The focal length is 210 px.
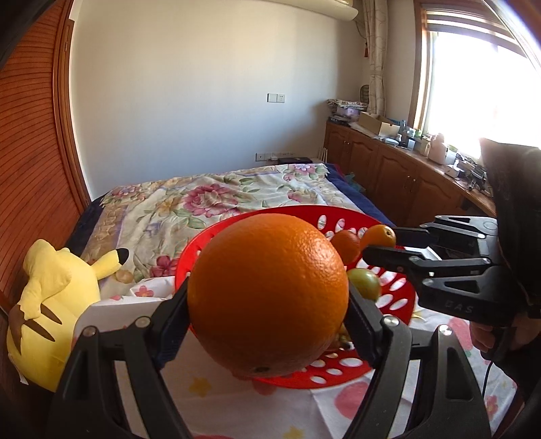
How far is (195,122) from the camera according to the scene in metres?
1.584

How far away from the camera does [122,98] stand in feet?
3.862

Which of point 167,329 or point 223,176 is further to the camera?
point 223,176

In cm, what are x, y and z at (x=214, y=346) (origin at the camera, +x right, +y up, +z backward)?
(-2.2, -4.9, -7.0)

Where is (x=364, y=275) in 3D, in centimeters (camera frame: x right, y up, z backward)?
(10.1, -5.4, -19.7)

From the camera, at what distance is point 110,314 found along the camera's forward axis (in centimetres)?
20.9

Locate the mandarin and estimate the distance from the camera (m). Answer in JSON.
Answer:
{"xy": [378, 236], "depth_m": 0.158}

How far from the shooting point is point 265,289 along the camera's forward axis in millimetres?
67

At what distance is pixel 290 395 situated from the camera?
0.161 m

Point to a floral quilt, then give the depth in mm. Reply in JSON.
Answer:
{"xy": [209, 192], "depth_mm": 1015}

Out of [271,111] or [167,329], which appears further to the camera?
[271,111]

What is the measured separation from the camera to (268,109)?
171.9 cm

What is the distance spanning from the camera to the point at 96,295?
0.379m

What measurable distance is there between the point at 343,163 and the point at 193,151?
1.431 metres

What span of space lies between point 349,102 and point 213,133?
4.344 ft

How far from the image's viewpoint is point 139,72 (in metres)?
1.107

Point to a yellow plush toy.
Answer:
[50,304]

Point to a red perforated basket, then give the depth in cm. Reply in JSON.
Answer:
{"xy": [338, 216], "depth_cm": 28.1}

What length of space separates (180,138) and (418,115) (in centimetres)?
215.9

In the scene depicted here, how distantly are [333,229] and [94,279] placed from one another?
1.956ft

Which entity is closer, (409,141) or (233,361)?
(233,361)
